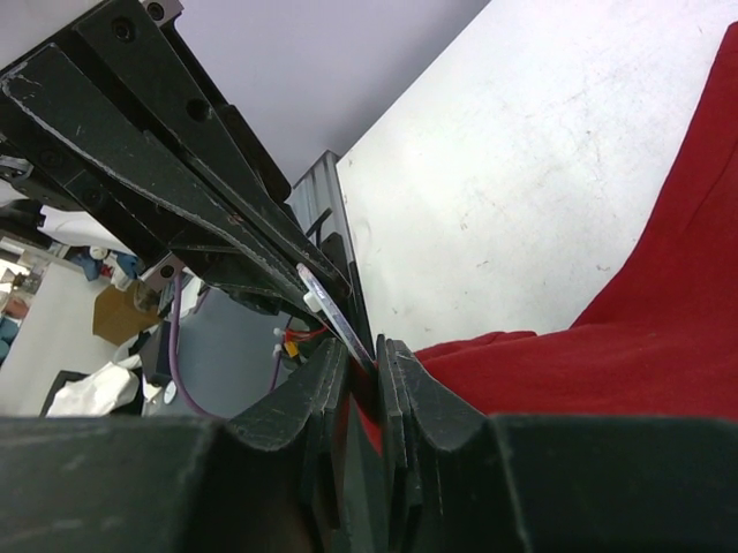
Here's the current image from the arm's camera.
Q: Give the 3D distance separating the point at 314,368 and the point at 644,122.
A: 33.9 cm
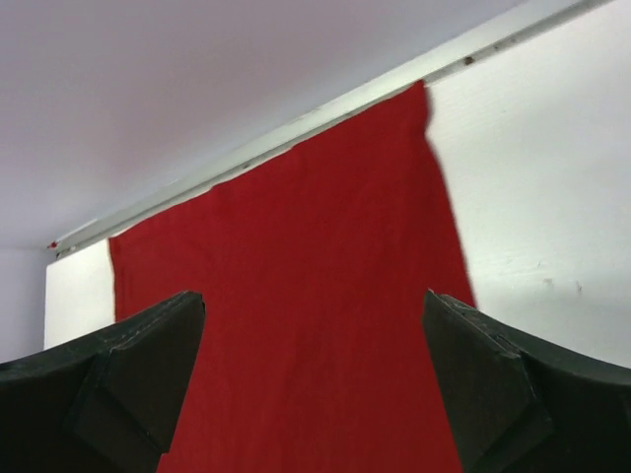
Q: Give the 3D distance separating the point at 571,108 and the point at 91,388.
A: 30.1 cm
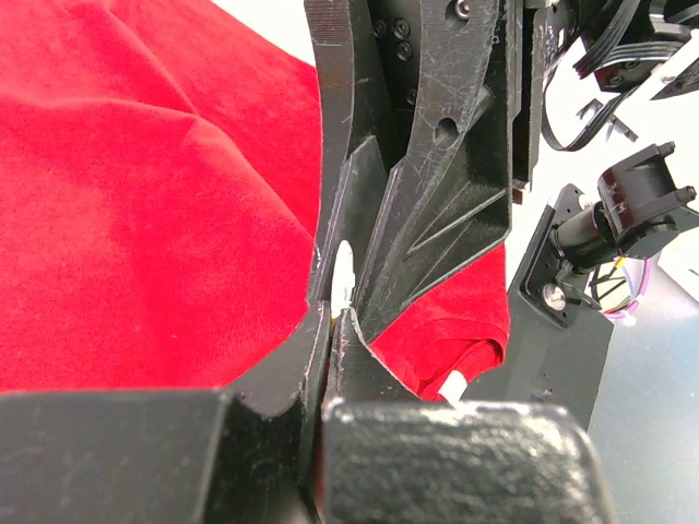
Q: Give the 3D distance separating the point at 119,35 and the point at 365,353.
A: 43.0 cm
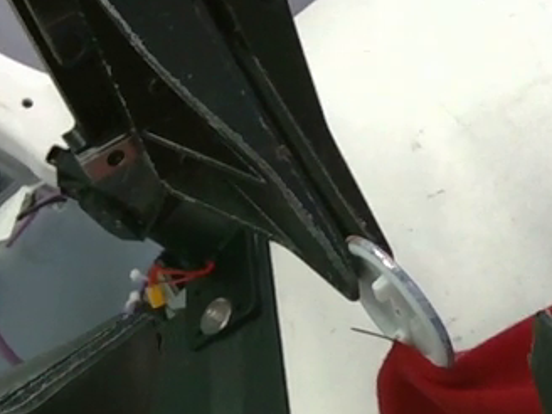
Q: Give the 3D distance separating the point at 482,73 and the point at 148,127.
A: 31.9 cm
